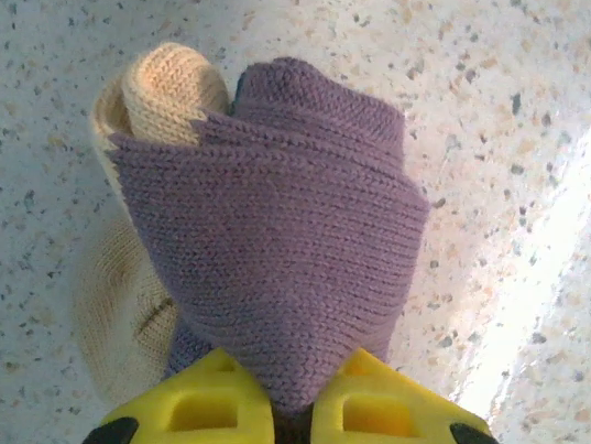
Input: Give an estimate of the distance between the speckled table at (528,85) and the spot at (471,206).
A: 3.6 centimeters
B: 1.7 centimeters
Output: A: 3.6 centimeters
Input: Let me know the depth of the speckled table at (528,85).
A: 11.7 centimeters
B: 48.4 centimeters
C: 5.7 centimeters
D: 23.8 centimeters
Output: A: 11.7 centimeters
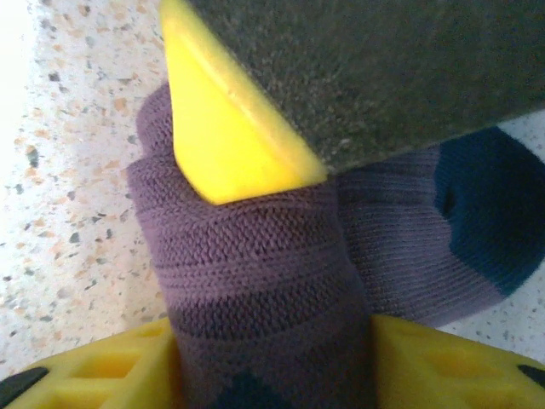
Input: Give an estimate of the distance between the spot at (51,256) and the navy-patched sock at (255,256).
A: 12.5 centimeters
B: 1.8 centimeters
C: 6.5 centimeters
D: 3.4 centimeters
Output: C: 6.5 centimeters
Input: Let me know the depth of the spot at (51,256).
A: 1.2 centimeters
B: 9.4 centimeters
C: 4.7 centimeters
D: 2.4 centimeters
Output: B: 9.4 centimeters
